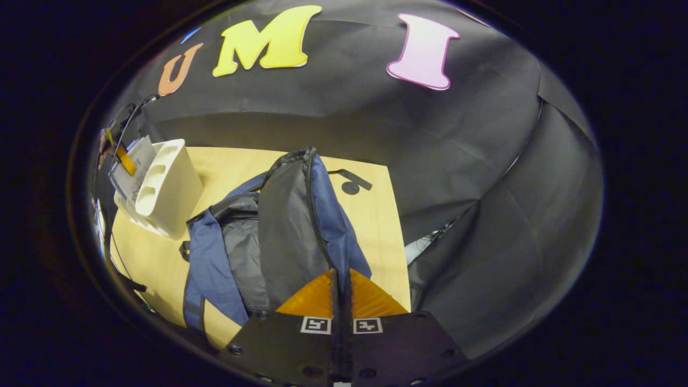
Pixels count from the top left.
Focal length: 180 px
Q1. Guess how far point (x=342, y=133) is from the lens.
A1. 50.1 centimetres

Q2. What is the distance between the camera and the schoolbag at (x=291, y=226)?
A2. 16.4 centimetres

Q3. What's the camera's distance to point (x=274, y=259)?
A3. 17.6 centimetres

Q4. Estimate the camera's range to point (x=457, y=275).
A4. 64.7 centimetres

